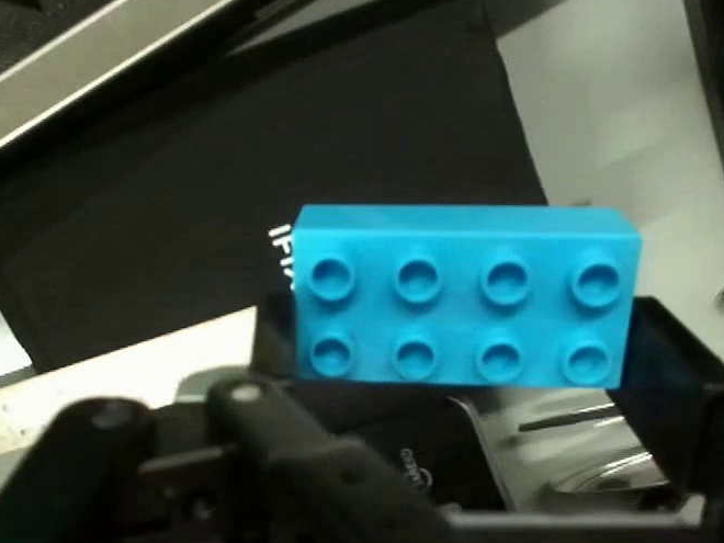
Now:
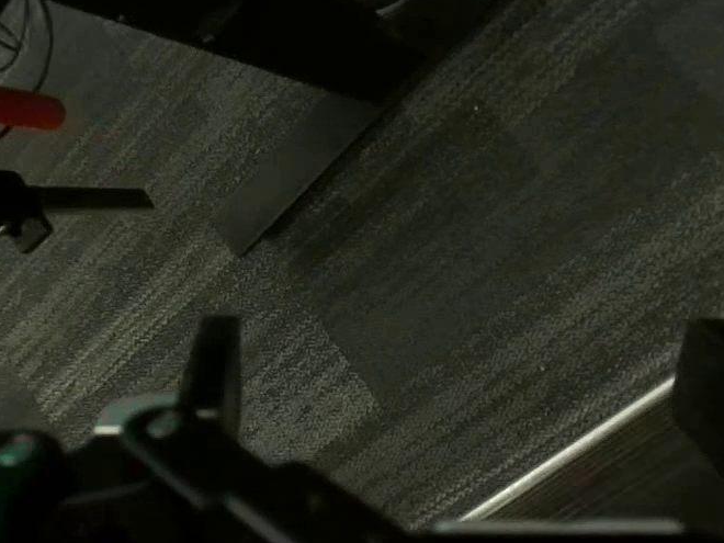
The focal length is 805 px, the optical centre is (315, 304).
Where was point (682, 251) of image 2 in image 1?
hidden
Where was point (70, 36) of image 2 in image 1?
out of view
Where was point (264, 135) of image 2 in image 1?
out of view
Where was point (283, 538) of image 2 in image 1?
on the gripper
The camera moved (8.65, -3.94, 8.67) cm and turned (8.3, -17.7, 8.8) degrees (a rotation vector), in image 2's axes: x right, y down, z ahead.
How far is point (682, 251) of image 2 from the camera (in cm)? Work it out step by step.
In image 1: hidden, so can't triangulate
Depth: about 108.9 cm
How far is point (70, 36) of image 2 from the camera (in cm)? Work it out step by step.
In image 1: out of view, so can't triangulate
Depth: about 142.9 cm
